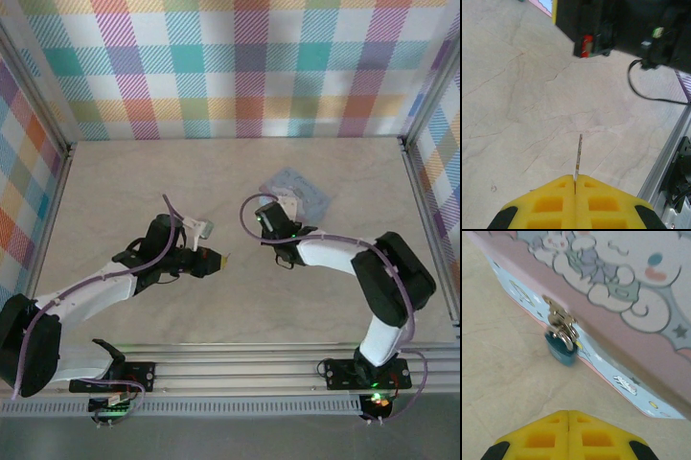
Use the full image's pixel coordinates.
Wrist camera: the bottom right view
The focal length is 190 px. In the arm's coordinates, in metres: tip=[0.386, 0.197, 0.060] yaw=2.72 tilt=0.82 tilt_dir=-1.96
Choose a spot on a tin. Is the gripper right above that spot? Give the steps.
Tin: pixel (631, 290)
Spot straight below the gripper: (571, 420)
Error right in the image ~ 0.028 m
Error up in the image ~ 0.049 m
Image right, in the arm's axes = (cos(yaw), sin(yaw)) = (cos(2.72), sin(2.72)) = (-0.912, 0.409)
Image up, in the arm's axes = (-sin(yaw), cos(yaw)) = (-0.409, -0.912)
Move = error right * image right + error up * image up = 0.028 * (-0.912, 0.409) + 0.049 * (-0.409, -0.912) = (-0.046, -0.033) m
Target = tip + move = (0.386, 0.197) + (-0.046, -0.033) = (0.340, 0.164) m
Length of the move = sqrt((-0.046)**2 + (-0.033)**2) = 0.057 m
Lined up (within 0.02 m)? 0.057 >= 0.02, so no
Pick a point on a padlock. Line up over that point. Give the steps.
Padlock: pixel (560, 350)
Spot straight below the gripper: (571, 420)
Error right in the image ~ -0.005 m
Error up in the image ~ 0.041 m
Image right, in the arm's axes = (cos(yaw), sin(yaw)) = (cos(2.72), sin(2.72)) = (-0.912, 0.409)
Image up, in the arm's axes = (-sin(yaw), cos(yaw)) = (-0.409, -0.912)
Move = error right * image right + error up * image up = -0.005 * (-0.912, 0.409) + 0.041 * (-0.409, -0.912) = (-0.012, -0.039) m
Target = tip + move = (0.386, 0.197) + (-0.012, -0.039) = (0.374, 0.158) m
Length of the move = sqrt((-0.012)**2 + (-0.039)**2) = 0.041 m
Lined up before the move (within 0.02 m)? 0.041 >= 0.02, so no
